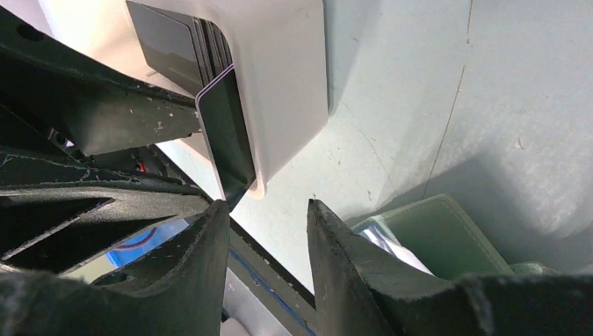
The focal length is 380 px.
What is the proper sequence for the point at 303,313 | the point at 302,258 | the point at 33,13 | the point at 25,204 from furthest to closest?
the point at 33,13, the point at 303,313, the point at 302,258, the point at 25,204

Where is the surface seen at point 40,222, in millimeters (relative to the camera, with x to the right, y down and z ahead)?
(-96, 21, 135)

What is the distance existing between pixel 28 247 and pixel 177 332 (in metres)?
0.12

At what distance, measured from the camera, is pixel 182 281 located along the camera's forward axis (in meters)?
0.07

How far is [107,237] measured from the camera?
0.492ft

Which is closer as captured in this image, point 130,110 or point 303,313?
point 130,110

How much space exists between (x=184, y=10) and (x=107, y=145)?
75 mm

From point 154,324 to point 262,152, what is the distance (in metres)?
0.12

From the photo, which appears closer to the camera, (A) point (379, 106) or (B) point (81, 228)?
(B) point (81, 228)

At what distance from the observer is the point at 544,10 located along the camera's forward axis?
0.12 metres

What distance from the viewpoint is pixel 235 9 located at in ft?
0.46

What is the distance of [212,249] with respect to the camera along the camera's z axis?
97mm

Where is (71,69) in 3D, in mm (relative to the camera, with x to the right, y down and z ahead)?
(-87, -38, 138)

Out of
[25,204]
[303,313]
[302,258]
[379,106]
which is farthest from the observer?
[303,313]

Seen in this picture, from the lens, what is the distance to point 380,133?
19.5 centimetres

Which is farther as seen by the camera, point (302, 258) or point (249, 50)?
point (302, 258)

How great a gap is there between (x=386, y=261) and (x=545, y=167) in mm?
94

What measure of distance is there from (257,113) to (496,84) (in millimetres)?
90

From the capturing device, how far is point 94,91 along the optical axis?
0.475 ft

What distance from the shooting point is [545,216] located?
155 millimetres

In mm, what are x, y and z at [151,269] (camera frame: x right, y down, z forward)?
(-31, 21, 78)

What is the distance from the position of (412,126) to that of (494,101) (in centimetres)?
3.9

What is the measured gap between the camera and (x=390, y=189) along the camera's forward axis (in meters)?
0.21
